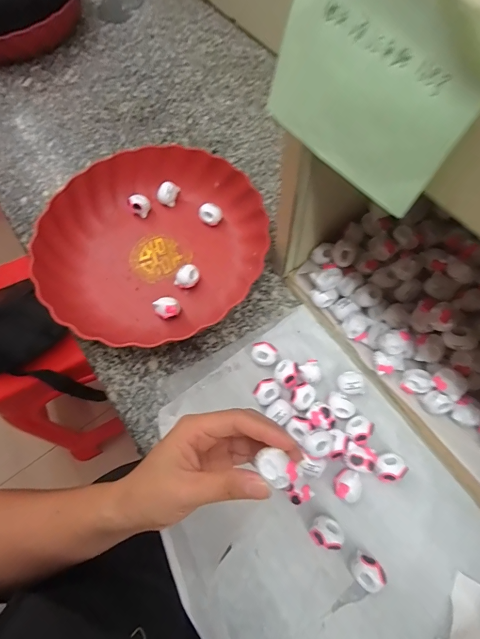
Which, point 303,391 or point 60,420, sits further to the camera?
point 60,420

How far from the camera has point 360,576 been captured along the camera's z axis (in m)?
0.270

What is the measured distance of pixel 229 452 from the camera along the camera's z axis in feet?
0.842

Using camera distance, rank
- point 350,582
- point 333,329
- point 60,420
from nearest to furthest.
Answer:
1. point 350,582
2. point 333,329
3. point 60,420

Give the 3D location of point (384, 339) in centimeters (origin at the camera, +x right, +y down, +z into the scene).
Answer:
(12.5, 1.7, 30.5)

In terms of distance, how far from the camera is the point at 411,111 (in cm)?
14.1

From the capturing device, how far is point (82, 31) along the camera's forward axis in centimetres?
61.3

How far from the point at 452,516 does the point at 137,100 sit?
2.095 feet

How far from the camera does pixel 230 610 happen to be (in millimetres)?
277

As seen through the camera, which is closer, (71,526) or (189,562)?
(71,526)

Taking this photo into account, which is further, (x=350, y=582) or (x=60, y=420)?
(x=60, y=420)

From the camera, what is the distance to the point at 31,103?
545 millimetres

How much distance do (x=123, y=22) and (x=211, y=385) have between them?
68.2 cm

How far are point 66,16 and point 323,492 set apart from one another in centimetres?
76.9

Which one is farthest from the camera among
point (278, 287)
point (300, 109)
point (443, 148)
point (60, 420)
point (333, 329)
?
point (60, 420)

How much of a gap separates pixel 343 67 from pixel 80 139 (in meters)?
0.464

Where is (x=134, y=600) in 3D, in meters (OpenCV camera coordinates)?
(-0.095, 0.253, 0.317)

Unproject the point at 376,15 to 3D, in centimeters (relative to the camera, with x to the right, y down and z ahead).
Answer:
(5.2, -11.6, 13.5)

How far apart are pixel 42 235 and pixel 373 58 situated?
354 mm

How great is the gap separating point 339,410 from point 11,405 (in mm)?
622

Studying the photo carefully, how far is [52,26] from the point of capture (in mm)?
555

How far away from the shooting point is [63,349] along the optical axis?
0.637 metres

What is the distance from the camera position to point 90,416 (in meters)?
1.023
